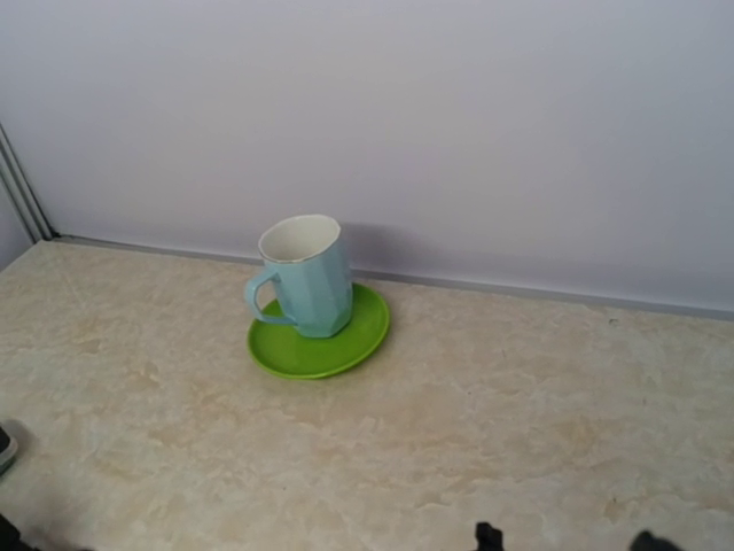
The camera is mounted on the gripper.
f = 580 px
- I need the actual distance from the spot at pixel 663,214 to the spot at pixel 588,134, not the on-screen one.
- Approximately 0.110 meters
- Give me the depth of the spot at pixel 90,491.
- Approximately 0.494 meters
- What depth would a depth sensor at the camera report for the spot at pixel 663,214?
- Approximately 0.530 meters
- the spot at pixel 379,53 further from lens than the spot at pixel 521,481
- Yes
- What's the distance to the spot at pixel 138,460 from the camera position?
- Approximately 0.517 meters
